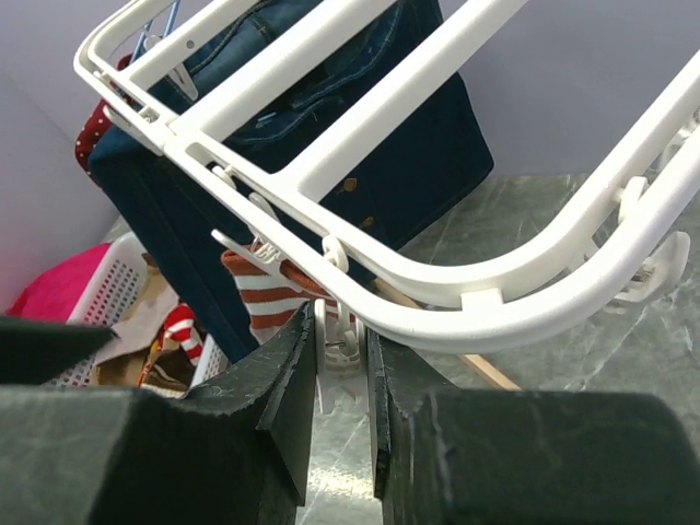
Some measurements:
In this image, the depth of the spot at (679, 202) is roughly 10.2 cm.
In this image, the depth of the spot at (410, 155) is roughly 55.7 cm.
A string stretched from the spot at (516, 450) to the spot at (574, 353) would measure 56.1 cm.
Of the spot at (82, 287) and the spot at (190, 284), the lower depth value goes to the spot at (190, 284).
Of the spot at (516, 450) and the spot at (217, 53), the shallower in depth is the spot at (516, 450).
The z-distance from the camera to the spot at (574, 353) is 52.7 cm.
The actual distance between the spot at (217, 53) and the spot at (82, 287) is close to 56.7 cm.
